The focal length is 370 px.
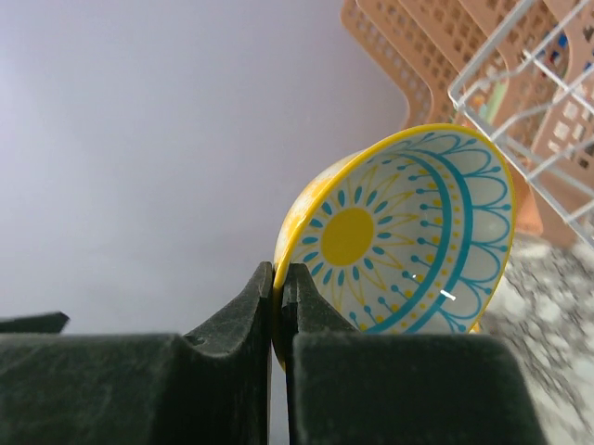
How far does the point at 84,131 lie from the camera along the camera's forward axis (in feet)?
1.879

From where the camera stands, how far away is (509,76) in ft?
1.407

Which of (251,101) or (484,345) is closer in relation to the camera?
(484,345)

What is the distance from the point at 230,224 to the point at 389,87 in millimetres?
368

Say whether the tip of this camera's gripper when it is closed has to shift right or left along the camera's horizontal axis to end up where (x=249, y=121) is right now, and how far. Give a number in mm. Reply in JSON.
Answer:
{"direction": "left", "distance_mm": 76}

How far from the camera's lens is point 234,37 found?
587 mm

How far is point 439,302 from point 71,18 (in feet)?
2.148

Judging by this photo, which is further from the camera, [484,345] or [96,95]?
[96,95]

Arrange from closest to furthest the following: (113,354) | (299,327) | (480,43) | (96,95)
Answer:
(113,354) < (299,327) < (480,43) < (96,95)

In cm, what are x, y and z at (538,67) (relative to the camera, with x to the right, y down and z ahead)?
(28.1, -18.4, 42.2)

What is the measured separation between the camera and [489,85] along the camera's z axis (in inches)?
19.72

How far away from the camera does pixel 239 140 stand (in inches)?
24.14

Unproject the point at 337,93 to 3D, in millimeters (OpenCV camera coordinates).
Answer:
(67, -226, 628)

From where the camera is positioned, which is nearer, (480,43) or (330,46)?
(480,43)

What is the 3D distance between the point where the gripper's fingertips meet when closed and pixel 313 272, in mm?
29

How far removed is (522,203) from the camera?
1.456ft

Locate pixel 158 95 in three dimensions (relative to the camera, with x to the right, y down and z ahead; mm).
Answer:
(-225, -207, 582)

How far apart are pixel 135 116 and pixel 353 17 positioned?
39.5 cm

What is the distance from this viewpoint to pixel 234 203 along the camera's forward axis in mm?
627

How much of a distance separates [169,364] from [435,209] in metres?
0.178

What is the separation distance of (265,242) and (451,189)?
48.6 cm

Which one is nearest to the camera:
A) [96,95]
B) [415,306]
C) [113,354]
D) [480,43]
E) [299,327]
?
[113,354]

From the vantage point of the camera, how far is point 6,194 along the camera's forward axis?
0.569 meters

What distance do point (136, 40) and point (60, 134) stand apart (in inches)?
7.51

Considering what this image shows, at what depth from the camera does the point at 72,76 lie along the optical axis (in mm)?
559

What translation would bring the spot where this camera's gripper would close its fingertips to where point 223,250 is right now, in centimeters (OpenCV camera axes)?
(-12.4, 2.8, 48.7)

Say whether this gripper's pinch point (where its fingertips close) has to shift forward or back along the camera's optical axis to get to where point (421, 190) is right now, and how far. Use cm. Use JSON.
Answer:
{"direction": "forward", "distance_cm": 3.6}
